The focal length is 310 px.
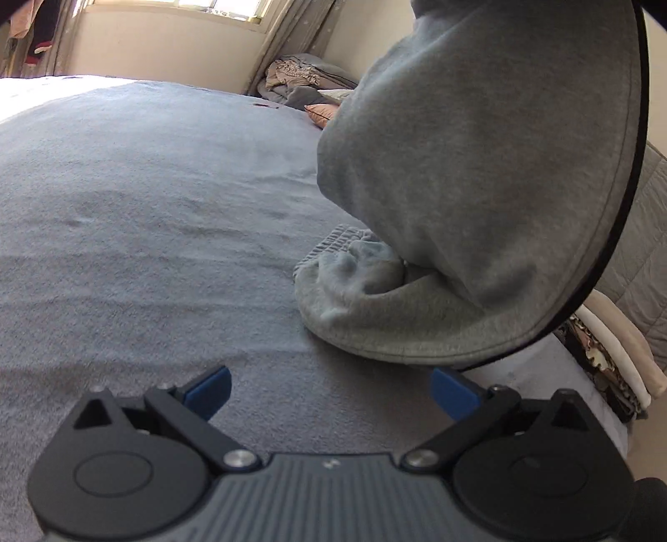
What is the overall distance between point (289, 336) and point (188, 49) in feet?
7.962

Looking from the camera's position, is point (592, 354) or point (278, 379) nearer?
point (278, 379)

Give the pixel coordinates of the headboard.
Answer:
(650, 250)

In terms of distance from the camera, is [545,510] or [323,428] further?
[323,428]

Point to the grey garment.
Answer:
[480, 167]

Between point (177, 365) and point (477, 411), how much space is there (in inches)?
7.44

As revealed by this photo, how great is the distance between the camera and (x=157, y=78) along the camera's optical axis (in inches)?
62.82

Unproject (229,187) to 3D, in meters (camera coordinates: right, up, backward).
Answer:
(-0.151, 0.157, -0.427)

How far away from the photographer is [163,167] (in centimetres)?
39.8

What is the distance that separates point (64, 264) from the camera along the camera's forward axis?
0.658 ft

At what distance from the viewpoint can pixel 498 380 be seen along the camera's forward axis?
0.330m

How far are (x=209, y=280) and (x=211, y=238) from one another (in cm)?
6.9

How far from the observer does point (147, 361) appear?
0.185m

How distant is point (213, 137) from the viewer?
58.3cm

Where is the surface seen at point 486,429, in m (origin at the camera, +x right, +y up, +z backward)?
(0.040, -0.036, -0.069)

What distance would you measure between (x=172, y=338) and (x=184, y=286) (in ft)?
0.198

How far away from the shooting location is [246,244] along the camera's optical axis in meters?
0.339

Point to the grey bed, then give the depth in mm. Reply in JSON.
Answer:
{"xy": [146, 209], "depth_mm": 308}

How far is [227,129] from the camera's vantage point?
672mm

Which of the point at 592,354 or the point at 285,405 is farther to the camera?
the point at 592,354
